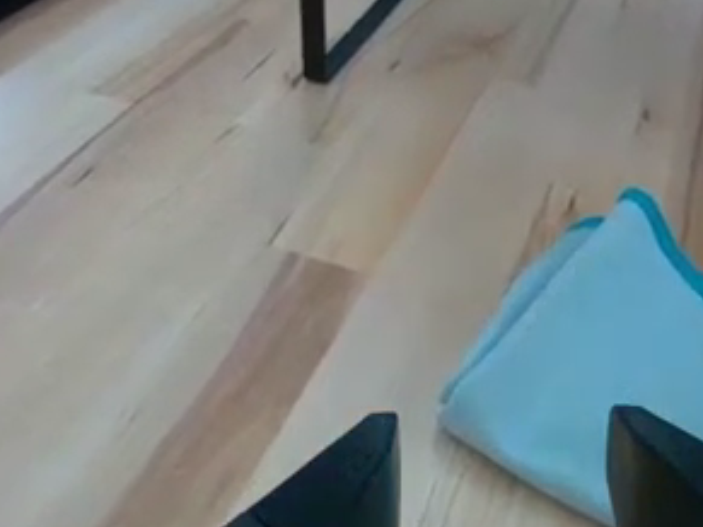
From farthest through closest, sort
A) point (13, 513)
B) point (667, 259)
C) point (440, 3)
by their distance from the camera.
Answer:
point (440, 3)
point (667, 259)
point (13, 513)

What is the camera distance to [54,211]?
0.948 ft

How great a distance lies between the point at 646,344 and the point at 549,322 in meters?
0.03

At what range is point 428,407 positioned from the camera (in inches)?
8.85

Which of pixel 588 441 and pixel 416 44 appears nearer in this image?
pixel 588 441

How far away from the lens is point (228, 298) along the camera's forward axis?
0.845ft

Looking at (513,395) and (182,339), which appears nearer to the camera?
(513,395)

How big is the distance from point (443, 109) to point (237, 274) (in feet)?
0.44

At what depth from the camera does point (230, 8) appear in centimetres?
41.1

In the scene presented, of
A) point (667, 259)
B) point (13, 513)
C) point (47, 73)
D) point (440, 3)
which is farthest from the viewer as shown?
point (440, 3)

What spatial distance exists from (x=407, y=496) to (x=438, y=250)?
0.10m

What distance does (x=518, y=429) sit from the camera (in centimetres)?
20.6

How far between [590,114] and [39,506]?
26.8 cm

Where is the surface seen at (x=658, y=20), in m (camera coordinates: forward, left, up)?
(0.422, -0.169, 0.133)

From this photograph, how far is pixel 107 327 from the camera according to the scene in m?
0.25

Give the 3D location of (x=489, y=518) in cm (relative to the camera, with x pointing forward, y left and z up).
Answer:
(19.8, -3.6, -6.7)

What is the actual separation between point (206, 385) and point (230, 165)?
109mm

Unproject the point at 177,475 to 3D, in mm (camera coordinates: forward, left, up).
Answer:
(208, 45, -56)

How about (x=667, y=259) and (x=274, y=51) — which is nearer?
(x=667, y=259)

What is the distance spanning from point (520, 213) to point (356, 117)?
88 mm

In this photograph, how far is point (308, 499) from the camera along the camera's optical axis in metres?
0.08

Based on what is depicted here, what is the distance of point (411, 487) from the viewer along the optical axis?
0.674ft

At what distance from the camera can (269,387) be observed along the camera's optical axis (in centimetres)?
23.0
